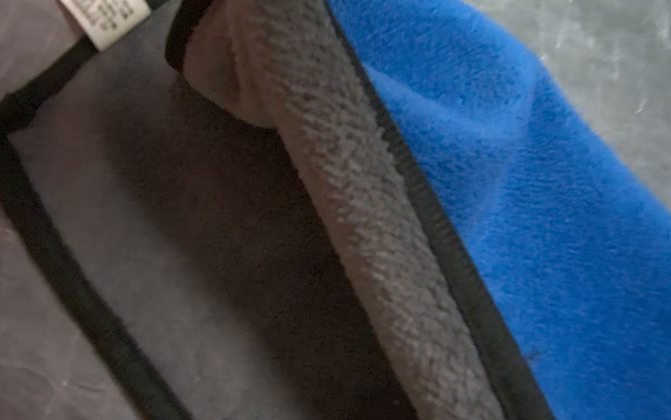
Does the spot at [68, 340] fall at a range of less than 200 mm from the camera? yes
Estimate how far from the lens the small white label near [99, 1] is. 133 mm
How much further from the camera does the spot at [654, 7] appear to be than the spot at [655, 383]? 26 mm
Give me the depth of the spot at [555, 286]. 142 mm
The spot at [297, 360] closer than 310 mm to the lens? yes
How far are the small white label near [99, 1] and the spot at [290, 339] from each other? 123 mm
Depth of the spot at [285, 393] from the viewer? 128 mm
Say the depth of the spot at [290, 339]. 130 mm
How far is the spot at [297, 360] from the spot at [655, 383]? 109 mm
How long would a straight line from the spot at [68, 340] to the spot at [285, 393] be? 66 mm
